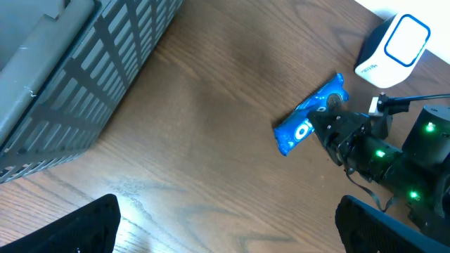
L/R of the blue packet at pixel (296,128) w.r.t. gripper: Right
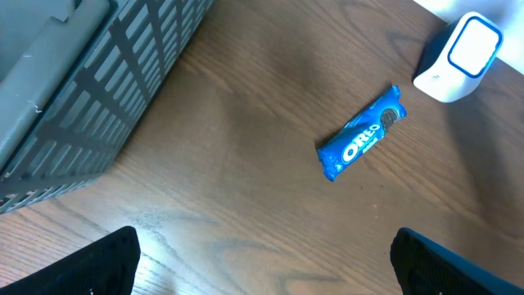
L/R of the blue packet at pixel (364,130) w.r.t. gripper: Right
